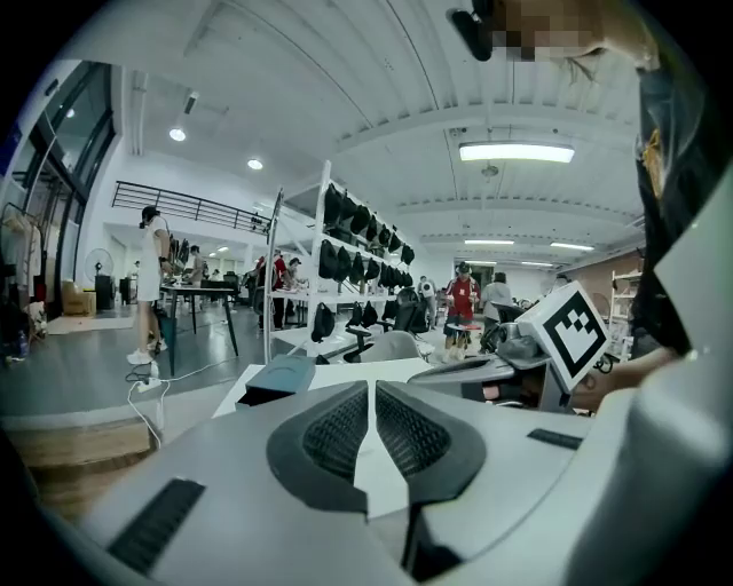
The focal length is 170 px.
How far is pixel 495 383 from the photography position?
113 millimetres

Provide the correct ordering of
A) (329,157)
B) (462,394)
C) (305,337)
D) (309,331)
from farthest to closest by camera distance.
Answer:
(329,157), (305,337), (309,331), (462,394)

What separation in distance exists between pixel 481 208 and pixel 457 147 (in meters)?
1.391

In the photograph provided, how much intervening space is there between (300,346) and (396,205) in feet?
10.762

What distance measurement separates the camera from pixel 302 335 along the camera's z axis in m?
1.436

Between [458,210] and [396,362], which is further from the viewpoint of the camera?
[458,210]

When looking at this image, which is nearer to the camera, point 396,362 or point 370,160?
point 396,362

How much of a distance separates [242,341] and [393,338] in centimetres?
213.3

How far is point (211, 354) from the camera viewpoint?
1.498 m

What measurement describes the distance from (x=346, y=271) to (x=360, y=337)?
569 mm

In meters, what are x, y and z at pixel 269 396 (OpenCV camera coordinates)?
(-0.263, 0.268, 0.383)

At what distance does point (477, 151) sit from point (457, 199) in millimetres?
1691

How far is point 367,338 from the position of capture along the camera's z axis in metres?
1.488

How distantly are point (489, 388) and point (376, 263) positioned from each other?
5.080 ft

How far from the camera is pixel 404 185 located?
2.594 meters

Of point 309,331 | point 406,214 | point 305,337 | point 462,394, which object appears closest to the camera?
point 462,394

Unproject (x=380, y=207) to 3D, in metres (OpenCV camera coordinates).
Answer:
(0.230, -1.786, 3.280)

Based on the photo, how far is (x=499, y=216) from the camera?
2.953 meters

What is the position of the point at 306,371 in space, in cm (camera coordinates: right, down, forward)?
(-20.3, 24.5, 51.4)

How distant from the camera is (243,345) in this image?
1986 mm

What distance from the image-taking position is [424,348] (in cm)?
190.5

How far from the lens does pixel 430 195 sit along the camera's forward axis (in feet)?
9.130
